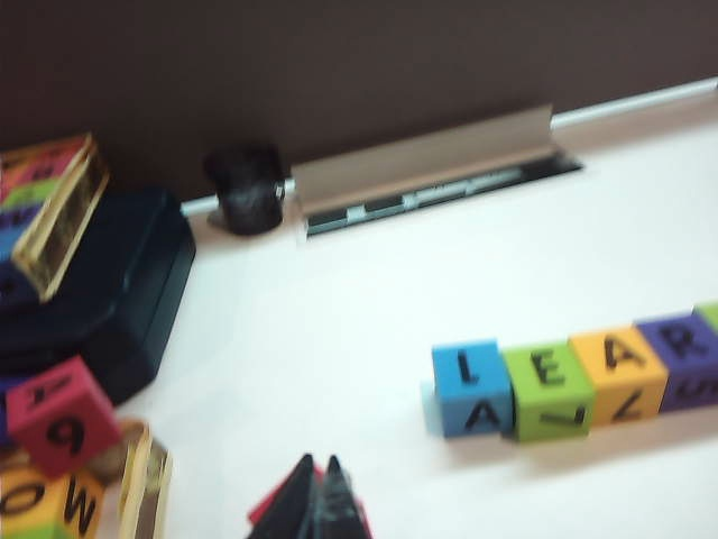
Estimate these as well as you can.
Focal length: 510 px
Operator: please estimate depth for the surface at (218, 177)
[centimeters] Reply in plain English.
Robot: It's about 62.9 centimetres away.
Operator: is the yellow-rimmed box seen at (140, 484) closer than 50 centimetres to the camera
Yes or no?
Robot: yes
Operator: From where this photo was taken, how far away is the surface at (377, 107)? [centimeters] Reply in plain English.
Robot: The surface at (377, 107) sits about 67.8 centimetres away.
Operator: depth of the surface at (370, 366)
[centimeters] Reply in plain English.
Robot: It's 45.3 centimetres away.
Operator: What is the depth value of the surface at (479, 243)? [centimeters] Reply in plain English.
Robot: Around 57.7 centimetres.
Operator: How far apart, point to point, are the yellow-rimmed box seen at (140, 484) and the surface at (479, 243)? [centimeters] Reply in plain English.
Robot: Roughly 40.3 centimetres in a straight line.
Operator: I want to know how far the surface at (377, 107) is from the surface at (218, 177). [centimeters] Reply in plain English.
Robot: It's about 22.8 centimetres.
